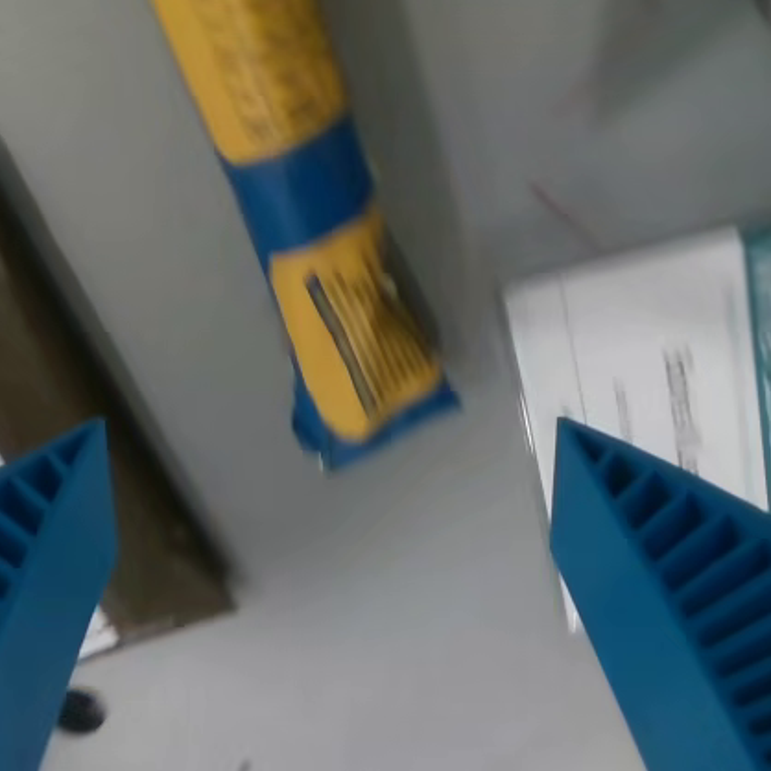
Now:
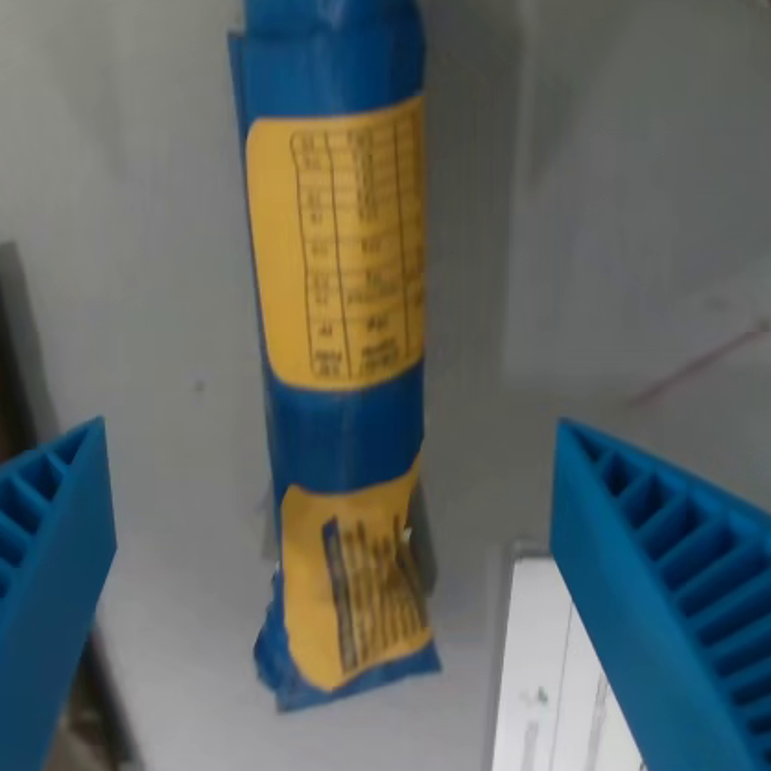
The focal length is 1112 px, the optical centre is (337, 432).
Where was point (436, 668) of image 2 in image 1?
[455, 403]
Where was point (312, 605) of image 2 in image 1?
[323, 362]
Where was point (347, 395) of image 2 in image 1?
[286, 154]
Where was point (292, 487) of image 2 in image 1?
[271, 255]
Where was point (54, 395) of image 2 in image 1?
[65, 253]
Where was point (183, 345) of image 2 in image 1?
[156, 175]
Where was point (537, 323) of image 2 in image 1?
[452, 60]
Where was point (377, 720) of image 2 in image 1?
[429, 477]
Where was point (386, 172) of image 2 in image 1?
out of view
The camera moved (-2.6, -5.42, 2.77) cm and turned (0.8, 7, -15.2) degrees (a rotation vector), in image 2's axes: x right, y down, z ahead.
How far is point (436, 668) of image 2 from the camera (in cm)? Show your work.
Same point in image 1: (455, 403)
Lens distortion: small
Corrected for the turn = (455, 403) rotated by (-0.8, -7, 15.2) degrees = (322, 432)
Shift in y = 432 - 668 = -236 px
Pixels from centre = 432 - 432 = 0 px
Depth = (focal length * move down - pixels from centre * move ahead) / shift = (1112 * (-5.42) - 0 * 2.77) / (-236) = (-6027.04 - 0) / (-236) = -6027.04 / (-236) = 25.5 cm
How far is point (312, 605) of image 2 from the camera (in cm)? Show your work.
Same point in image 1: (323, 362)
Lens distortion: small
Corrected for the turn = (323, 362) rotated by (-0.8, -7, 15.2) degrees = (205, 358)
Shift in y = 358 - 605 = -247 px
Pixels from centre = 358 - 432 = -74 px
Depth = (focal length * move down - pixels from centre * move ahead) / shift = (1112 * (-5.42) - (-74) * 2.77) / (-247) = (-6027.04 - (-204.98)) / (-247) = -5822.06 / (-247) = 23.6 cm
